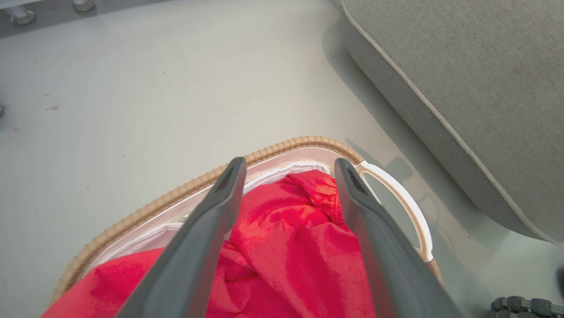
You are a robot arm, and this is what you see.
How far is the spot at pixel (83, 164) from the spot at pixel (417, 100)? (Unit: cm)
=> Around 53.7 cm.
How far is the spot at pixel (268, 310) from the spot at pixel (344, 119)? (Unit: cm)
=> Around 36.2 cm.
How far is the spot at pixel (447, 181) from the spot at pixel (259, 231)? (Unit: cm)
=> Around 43.7 cm.
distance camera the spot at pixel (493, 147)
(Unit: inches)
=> Around 11.9 in.
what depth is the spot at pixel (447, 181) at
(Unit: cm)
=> Around 45.1 cm.
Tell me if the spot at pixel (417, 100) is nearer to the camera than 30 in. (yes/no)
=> Yes.
